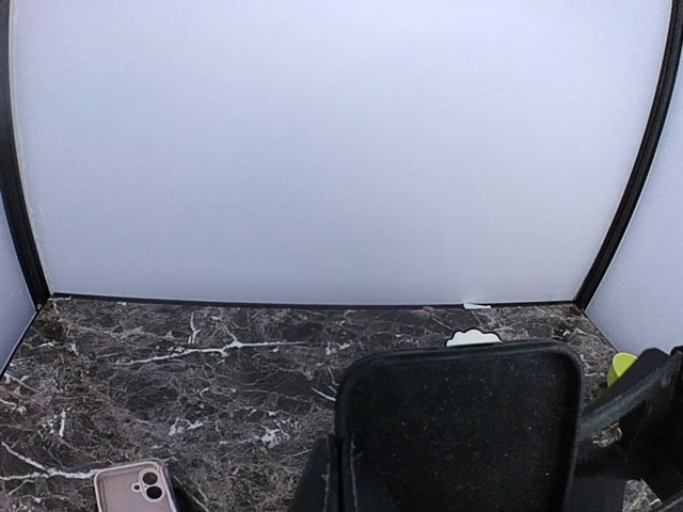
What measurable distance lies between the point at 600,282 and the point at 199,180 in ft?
2.967

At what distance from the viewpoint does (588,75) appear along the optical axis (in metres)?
0.497

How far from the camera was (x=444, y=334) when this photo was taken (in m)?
0.598

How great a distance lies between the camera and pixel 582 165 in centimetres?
59.3

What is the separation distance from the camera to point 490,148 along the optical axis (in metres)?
0.550

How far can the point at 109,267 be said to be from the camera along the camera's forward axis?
544 millimetres

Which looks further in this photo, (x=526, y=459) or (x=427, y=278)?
(x=427, y=278)

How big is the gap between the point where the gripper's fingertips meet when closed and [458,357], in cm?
4.2

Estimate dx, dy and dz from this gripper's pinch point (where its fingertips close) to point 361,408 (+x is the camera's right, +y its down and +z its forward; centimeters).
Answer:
(0.5, -1.3, 0.1)

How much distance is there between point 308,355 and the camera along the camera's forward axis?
51.7cm

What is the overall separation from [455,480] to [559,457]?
3.8 centimetres

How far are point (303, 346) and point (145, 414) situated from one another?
248 mm

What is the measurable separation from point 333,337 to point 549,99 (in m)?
0.544

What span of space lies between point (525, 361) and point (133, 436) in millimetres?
426

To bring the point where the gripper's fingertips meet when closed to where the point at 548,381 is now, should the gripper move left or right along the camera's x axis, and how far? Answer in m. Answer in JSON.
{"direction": "right", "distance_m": 0.063}

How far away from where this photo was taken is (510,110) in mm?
518

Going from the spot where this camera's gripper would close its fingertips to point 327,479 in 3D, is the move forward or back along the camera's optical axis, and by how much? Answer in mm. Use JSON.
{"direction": "back", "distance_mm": 24}

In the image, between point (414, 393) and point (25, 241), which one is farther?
point (25, 241)

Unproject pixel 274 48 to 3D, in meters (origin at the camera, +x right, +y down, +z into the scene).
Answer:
(-0.077, -0.277, 0.428)

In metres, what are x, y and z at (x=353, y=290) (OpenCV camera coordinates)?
(0.037, 0.059, 0.648)

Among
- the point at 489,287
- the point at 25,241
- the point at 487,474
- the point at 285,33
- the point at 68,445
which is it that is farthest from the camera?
the point at 489,287

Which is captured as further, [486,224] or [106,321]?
[486,224]

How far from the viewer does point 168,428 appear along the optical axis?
0.372 metres

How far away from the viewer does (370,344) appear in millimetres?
557

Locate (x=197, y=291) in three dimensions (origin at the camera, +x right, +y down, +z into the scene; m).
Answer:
(-0.230, 0.058, 0.596)

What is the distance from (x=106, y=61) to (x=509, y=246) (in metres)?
0.753

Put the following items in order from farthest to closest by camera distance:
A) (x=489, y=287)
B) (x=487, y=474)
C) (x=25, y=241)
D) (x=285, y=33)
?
(x=489, y=287) > (x=25, y=241) > (x=285, y=33) > (x=487, y=474)
